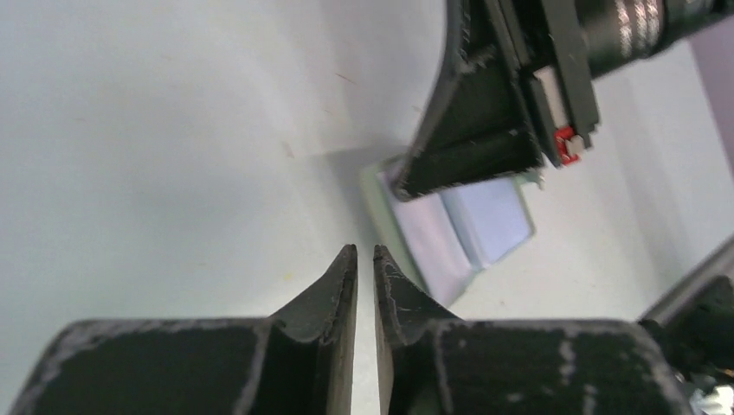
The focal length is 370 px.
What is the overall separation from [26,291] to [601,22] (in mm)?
264

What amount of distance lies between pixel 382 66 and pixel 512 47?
12.8 cm

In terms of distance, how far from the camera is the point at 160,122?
0.193 m

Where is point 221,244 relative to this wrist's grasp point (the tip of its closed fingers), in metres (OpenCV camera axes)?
(-0.077, 0.001, 0.049)

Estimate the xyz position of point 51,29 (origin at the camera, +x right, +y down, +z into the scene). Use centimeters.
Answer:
(-15.2, -8.6, 17.7)

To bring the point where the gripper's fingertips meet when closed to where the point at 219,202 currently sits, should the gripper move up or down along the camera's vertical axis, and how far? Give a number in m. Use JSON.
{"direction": "up", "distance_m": 0.021}

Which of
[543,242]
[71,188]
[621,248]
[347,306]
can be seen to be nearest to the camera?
[347,306]

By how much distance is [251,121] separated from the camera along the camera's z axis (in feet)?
0.708

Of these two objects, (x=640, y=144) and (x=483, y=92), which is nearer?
(x=483, y=92)

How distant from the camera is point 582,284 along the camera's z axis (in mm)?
335

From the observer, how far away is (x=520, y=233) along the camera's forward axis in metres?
0.288

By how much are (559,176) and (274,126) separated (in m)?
0.263

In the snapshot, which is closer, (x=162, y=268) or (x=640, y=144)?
(x=162, y=268)

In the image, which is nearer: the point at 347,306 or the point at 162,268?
the point at 347,306

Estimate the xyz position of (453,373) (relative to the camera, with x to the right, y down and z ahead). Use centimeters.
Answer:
(0.7, 1.4, 3.2)

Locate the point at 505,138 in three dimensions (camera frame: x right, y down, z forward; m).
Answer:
(0.069, -0.036, 0.188)

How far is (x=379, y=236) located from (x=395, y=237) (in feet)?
0.036

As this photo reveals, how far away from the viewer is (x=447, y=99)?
177mm

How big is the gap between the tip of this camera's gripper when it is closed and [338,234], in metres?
0.083

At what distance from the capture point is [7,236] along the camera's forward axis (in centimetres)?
15.9

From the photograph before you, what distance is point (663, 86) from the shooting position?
0.470m

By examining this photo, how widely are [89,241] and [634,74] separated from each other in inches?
21.66

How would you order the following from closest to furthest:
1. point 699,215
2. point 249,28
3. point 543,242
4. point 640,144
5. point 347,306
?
point 347,306, point 249,28, point 543,242, point 640,144, point 699,215

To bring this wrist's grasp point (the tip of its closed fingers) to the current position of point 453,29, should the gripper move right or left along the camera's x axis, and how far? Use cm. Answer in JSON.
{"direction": "right", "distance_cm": 4.1}

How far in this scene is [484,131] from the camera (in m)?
0.188

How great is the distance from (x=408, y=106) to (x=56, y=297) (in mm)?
229

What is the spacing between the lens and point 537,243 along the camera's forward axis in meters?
0.314
